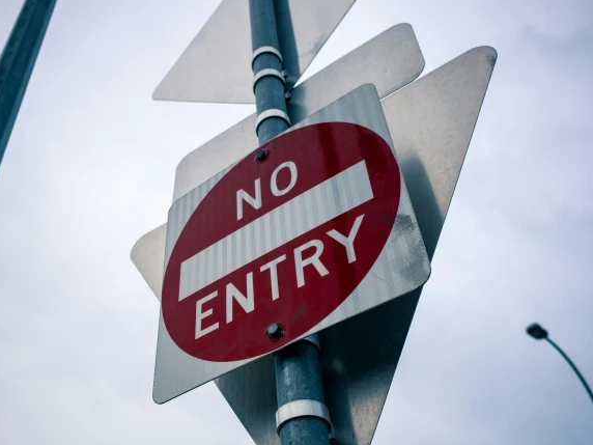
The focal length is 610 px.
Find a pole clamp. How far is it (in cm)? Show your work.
Location: (303, 412)
Opposite edges: (276, 412), (329, 413)
Apparent span = sqrt((329 - 276)**2 + (413 - 412)**2) = 53 px
Actual span ~ 7.3 cm
Depth = focal length * actual span / apparent span = 610 * 7.3 / 53 = 84.0 cm
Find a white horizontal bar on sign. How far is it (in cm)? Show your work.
Location: (277, 227)
Opposite edges: (179, 283), (368, 175)
Apparent span = sqrt((368 - 179)**2 + (283 - 175)**2) = 218 px
Actual span ~ 38.1 cm
Depth = focal length * actual span / apparent span = 610 * 38.1 / 218 = 106.6 cm
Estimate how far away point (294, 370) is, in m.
0.894
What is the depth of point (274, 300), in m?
0.972
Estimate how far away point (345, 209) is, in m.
1.008
